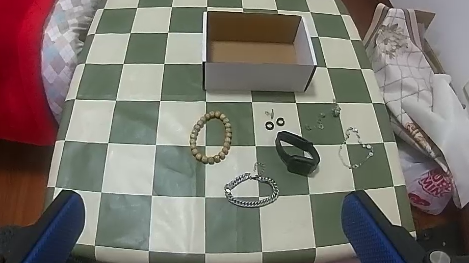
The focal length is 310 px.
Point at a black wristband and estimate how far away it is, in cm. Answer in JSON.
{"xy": [296, 153], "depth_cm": 46.4}
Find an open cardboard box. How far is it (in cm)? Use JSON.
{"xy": [257, 72], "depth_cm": 49.0}
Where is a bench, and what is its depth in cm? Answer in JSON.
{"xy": [158, 228], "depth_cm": 39.6}
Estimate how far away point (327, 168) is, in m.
0.451
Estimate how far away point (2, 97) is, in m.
0.605
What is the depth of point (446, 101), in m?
0.713
